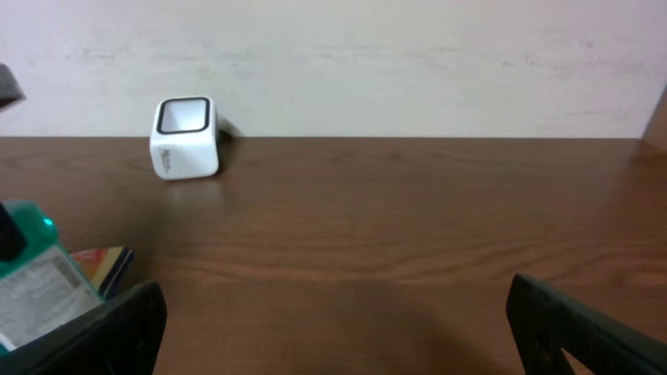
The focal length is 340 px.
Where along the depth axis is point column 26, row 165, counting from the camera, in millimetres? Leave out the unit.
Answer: 523
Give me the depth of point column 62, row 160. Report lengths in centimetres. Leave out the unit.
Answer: 53.3
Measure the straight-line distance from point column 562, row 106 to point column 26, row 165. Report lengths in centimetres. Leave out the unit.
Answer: 88.5
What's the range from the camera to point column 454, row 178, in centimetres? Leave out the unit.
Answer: 47.9
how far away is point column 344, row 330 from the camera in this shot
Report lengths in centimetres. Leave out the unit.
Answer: 27.2
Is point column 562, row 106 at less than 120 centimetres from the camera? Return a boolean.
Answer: True
